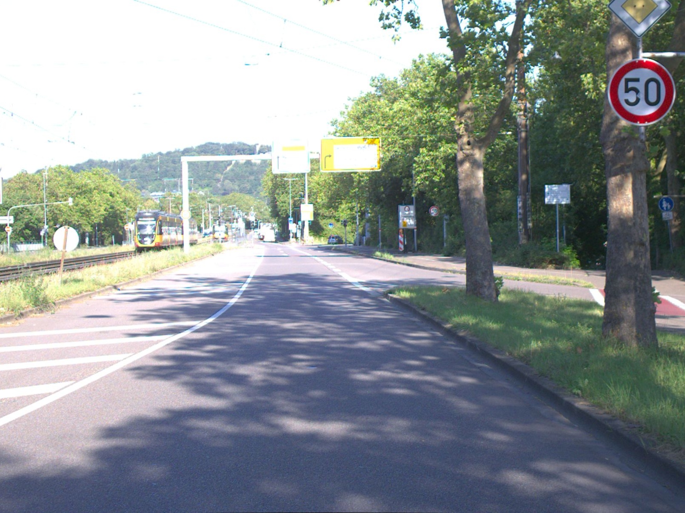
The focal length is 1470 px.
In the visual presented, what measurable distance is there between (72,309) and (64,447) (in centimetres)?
1780

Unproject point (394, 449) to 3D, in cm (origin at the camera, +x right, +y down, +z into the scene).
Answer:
(38, 139, 1063)

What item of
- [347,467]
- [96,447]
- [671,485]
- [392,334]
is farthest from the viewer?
[392,334]

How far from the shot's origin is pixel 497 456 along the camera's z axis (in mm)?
10256

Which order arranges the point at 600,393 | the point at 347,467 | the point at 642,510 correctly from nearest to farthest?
the point at 642,510
the point at 347,467
the point at 600,393

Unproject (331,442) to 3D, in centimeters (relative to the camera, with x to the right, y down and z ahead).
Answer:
(-8, 137, 1089)

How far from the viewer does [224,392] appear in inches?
560

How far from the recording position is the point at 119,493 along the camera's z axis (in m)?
8.62

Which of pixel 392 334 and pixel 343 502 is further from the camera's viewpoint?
pixel 392 334

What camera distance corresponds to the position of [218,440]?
430 inches

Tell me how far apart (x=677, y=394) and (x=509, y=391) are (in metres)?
2.94

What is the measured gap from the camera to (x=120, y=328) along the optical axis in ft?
77.8

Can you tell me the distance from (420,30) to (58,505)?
2282 cm

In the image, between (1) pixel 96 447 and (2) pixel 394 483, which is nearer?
(2) pixel 394 483

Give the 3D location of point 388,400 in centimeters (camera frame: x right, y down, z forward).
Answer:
(43, 133, 1361)

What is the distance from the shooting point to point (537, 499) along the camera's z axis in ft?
28.4

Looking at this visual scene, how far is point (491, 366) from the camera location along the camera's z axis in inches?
683

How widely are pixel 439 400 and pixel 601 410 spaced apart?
6.85ft

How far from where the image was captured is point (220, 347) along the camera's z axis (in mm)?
19840

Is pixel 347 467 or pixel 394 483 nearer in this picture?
pixel 394 483

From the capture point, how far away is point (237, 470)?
31.0ft

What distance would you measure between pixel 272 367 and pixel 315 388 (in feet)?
7.80

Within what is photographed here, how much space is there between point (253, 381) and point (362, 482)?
6.20 metres
